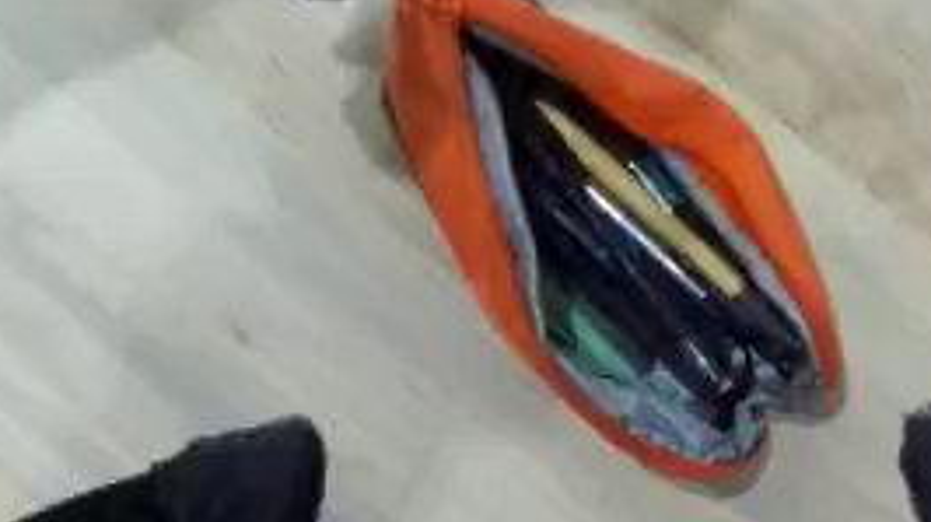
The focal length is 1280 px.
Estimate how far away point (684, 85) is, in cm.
45.9
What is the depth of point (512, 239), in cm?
45.6
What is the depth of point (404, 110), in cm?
50.0
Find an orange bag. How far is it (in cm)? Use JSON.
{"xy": [477, 43], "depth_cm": 45.7}
